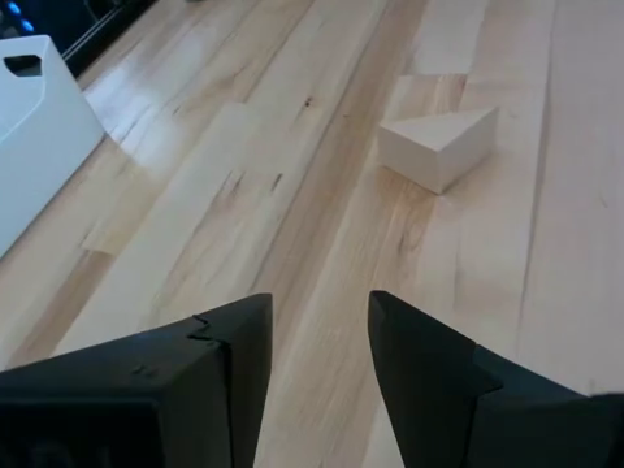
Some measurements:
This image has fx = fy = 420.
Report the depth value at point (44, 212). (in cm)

30.5 cm

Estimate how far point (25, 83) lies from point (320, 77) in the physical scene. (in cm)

26.1 cm

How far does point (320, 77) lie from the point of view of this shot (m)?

0.321 m

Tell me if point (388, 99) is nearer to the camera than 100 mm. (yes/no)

no

